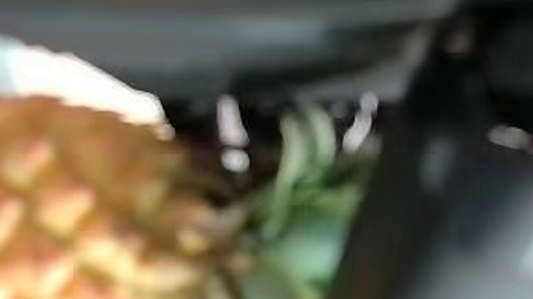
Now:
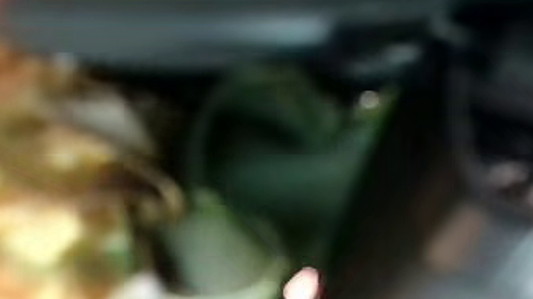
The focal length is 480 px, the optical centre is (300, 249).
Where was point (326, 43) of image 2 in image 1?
on the gripper
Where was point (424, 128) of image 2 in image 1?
on the gripper
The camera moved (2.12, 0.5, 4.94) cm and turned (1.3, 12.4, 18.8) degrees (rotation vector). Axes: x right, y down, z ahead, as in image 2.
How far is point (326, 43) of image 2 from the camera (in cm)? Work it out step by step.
Same point in image 1: it moves with the camera, so can't triangulate
Depth ≈ 7.2 cm
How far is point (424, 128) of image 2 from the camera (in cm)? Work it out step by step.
Same point in image 1: it moves with the camera, so can't triangulate
Depth ≈ 6.1 cm
